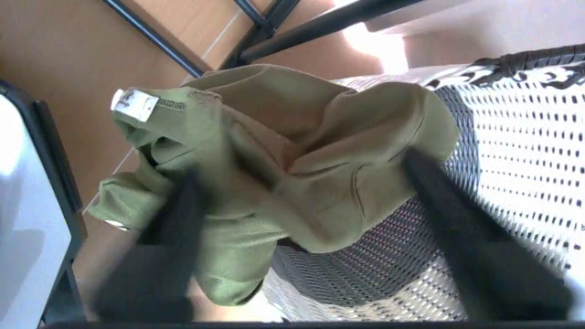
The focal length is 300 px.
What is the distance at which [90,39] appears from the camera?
47.9 cm

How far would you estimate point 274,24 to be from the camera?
568 mm

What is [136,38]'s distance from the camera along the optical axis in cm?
50.9

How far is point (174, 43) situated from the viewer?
54.3 centimetres

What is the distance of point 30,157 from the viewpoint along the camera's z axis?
29.0 centimetres

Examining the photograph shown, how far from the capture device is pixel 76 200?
33.0 centimetres

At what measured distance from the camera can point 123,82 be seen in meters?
0.529

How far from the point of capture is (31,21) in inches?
17.60

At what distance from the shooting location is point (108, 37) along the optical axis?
488mm
